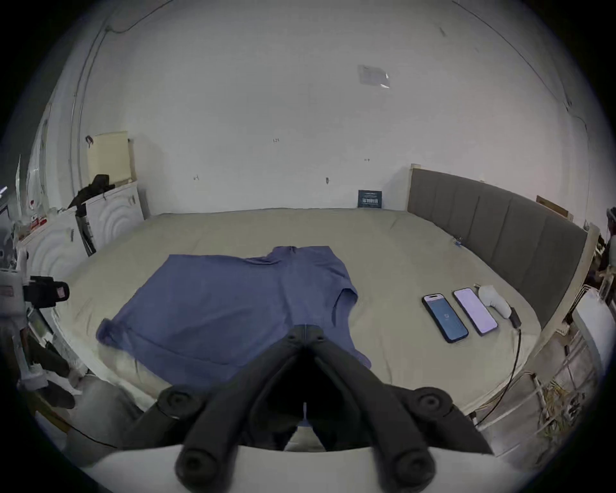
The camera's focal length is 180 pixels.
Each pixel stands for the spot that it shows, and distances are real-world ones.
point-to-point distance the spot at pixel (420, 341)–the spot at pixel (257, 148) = 1.304 meters
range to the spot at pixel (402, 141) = 1.043 meters
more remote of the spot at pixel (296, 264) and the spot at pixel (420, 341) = The spot at pixel (296, 264)
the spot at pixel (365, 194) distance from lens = 1.229 meters
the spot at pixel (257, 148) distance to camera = 1.090 meters
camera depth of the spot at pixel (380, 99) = 0.918 meters
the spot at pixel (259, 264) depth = 0.556 meters
